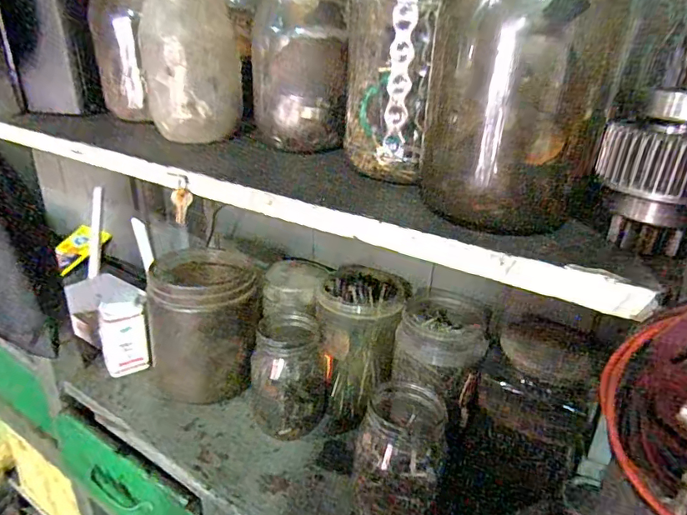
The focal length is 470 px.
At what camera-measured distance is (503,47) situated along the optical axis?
0.709 ft

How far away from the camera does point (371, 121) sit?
30.4 centimetres

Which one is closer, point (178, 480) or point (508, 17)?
point (508, 17)

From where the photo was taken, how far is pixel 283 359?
1.630ft

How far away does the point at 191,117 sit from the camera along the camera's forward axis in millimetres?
381

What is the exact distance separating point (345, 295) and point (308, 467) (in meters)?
0.187

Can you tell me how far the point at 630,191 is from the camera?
8.69 inches

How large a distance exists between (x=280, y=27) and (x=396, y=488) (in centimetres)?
39.0

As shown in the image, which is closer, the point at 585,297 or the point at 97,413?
the point at 585,297

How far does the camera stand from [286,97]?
357mm

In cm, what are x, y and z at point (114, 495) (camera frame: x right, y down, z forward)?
(-26.6, 27.7, 54.6)

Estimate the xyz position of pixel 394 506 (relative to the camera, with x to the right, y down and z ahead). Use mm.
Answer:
(45, 217, 406)

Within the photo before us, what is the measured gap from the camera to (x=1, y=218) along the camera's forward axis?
18.00 inches

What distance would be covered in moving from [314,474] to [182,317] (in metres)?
0.224

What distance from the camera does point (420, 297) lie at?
546 millimetres

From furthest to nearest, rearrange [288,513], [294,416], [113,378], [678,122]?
[113,378] > [294,416] > [288,513] > [678,122]

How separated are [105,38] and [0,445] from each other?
0.843 m

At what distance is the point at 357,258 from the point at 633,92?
1.421 feet

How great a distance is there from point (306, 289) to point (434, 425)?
224 millimetres

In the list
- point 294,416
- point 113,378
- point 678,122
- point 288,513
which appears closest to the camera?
point 678,122

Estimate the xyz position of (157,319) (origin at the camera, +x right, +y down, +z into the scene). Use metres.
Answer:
(-0.215, 0.072, 0.542)

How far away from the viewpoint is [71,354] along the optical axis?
23.85 inches
